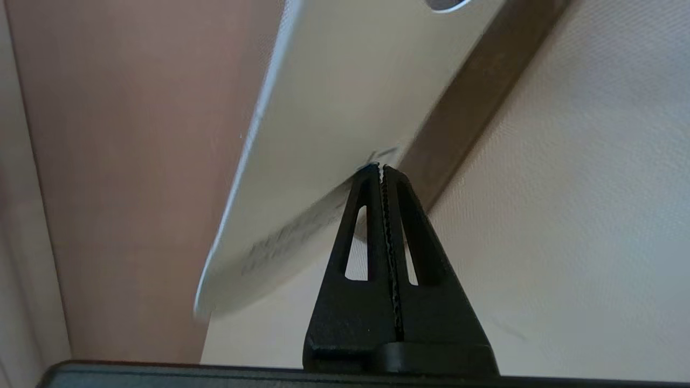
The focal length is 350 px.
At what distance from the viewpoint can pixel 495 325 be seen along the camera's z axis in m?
0.20

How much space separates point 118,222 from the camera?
40.9 centimetres

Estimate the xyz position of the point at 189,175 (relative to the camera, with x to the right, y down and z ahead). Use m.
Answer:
(-0.144, -0.018, 0.318)

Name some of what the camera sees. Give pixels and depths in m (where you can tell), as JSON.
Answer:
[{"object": "lock plate", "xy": [474, 103], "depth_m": 0.157}, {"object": "sign", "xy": [334, 108]}]

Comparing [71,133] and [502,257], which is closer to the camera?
[502,257]

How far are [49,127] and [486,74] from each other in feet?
1.53

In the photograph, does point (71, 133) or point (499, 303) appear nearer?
point (499, 303)

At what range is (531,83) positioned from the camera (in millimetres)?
144

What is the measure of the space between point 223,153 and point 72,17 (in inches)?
7.45

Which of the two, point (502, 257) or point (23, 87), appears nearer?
point (502, 257)

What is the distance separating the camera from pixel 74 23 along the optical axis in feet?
1.01

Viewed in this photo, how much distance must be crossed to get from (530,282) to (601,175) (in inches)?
2.58

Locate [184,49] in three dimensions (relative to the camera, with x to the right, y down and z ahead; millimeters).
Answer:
(-124, -112, 263)

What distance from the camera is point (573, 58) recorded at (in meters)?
0.14

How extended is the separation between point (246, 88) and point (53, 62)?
24.3 cm

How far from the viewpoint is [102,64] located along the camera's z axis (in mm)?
313

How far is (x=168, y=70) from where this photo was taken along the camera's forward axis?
0.914ft

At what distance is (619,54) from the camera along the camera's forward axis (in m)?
0.13
